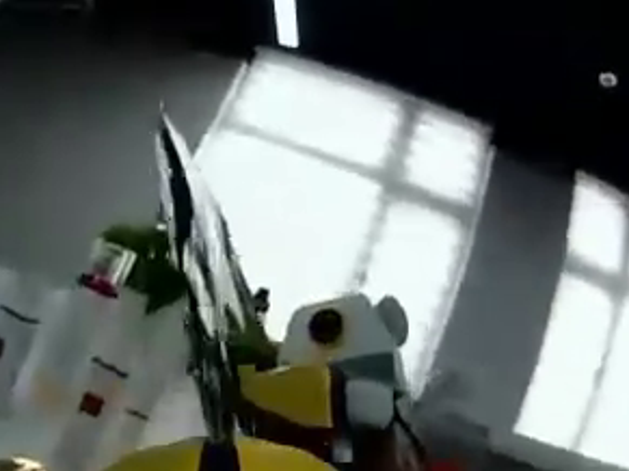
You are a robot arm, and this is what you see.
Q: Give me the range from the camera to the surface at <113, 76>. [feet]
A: Roughly 9.0 feet.
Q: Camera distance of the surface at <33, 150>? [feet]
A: 8.4 feet from the camera.
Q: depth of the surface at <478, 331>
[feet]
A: Its depth is about 7.8 feet.
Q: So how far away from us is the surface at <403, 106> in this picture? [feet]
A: I'd estimate 9.1 feet.
